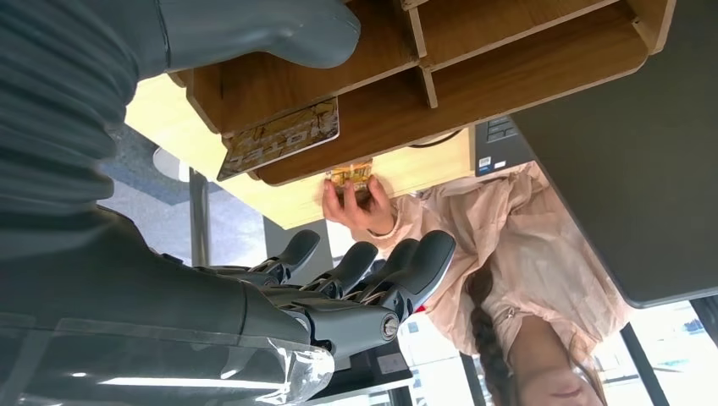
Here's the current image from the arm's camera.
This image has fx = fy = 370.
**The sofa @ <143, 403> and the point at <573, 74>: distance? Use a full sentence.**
I can't answer that: there isn't a sofa in the photo.

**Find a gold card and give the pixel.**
<349, 177>

